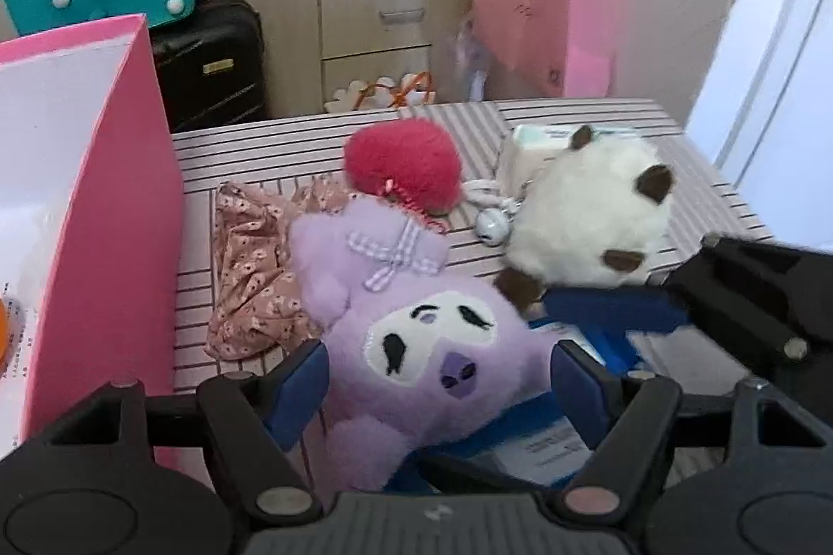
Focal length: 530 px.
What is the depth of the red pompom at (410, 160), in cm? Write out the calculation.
True size ≈ 6.4 cm
Opposite edges: (348, 137), (462, 181)
Apparent size = √((462 - 348)² + (181 - 137)²) = 122 px
Depth = focal length × true size / apparent size = 530 × 6.4 / 122 = 27.8 cm
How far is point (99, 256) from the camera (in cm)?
13.6
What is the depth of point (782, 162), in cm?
66.0
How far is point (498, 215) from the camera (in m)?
0.268
